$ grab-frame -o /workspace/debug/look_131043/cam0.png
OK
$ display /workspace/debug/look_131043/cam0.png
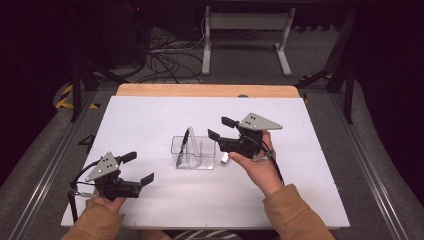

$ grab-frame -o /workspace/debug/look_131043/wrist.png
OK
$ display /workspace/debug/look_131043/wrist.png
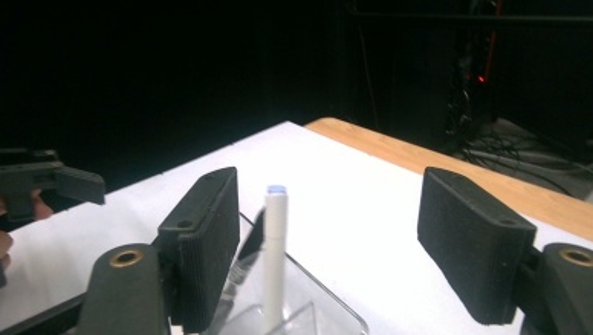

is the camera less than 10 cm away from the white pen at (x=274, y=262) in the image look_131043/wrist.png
No.
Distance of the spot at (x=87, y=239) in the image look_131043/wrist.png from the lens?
38.2 cm.
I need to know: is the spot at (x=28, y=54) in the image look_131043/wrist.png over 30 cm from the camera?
Yes.
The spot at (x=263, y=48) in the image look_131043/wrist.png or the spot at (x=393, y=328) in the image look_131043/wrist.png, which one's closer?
The spot at (x=393, y=328) in the image look_131043/wrist.png.
